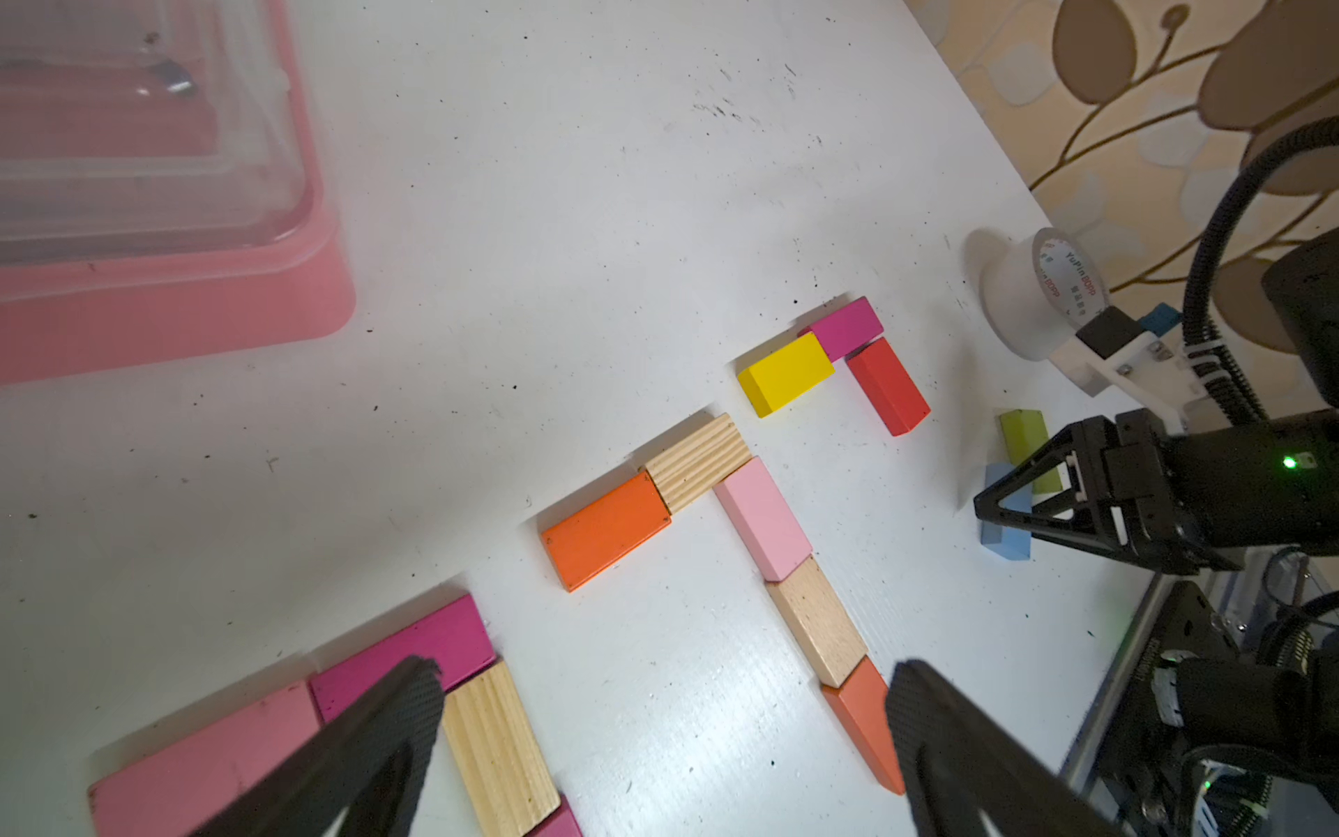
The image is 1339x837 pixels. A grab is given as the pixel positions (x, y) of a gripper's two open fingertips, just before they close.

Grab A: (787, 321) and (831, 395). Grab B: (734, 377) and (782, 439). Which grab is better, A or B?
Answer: A

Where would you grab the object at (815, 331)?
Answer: [[790, 319], [833, 392]]

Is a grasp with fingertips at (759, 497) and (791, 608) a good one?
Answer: No

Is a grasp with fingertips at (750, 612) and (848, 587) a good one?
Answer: Yes

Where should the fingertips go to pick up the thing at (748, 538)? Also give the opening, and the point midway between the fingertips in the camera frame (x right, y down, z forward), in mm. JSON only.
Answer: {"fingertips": [[736, 580], [797, 501]], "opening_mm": 60, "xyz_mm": [58, 65, 267]}

